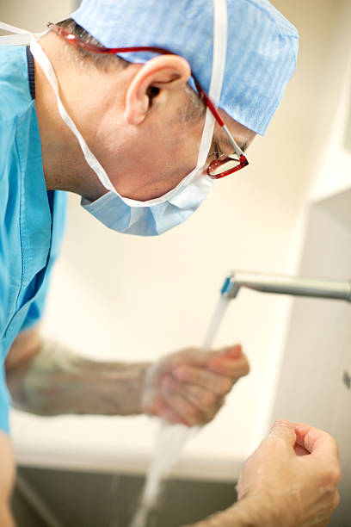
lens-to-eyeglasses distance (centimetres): 61.1
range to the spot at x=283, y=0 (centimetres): 60.4
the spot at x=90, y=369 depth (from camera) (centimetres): 78.9
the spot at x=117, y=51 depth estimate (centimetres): 55.3
